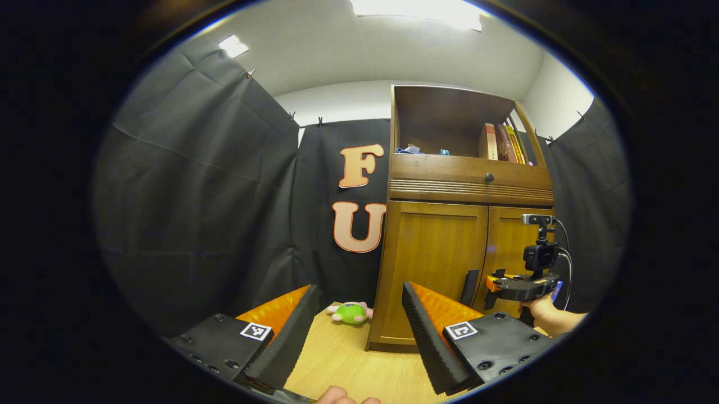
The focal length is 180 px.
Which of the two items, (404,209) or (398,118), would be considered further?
(398,118)

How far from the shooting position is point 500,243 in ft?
1.29

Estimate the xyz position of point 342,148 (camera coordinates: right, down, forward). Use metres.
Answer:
(-0.116, -0.458, 1.243)

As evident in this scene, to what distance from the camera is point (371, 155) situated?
1151 mm

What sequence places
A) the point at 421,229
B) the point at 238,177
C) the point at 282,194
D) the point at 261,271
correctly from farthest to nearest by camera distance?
the point at 282,194 > the point at 261,271 > the point at 238,177 > the point at 421,229

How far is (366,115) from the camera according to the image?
1.30 m

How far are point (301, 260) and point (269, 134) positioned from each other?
968mm

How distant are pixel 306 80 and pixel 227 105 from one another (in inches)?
83.73

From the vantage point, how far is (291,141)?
4.067 ft

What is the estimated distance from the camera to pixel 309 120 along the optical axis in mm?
1439

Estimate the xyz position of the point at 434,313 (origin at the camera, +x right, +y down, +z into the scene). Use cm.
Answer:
(5.0, 8.3, 9.1)

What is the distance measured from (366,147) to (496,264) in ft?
3.55

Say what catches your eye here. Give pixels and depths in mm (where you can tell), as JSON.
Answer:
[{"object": "small plush toy", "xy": [350, 312], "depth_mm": 672}, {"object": "pale wood-grain floor", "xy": [348, 365]}]

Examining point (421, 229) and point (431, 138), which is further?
point (431, 138)

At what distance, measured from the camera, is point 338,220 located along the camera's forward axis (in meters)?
1.14

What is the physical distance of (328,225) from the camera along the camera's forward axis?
1172 mm

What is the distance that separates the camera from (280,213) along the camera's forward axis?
1.07 m

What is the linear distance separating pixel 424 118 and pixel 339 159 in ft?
2.17
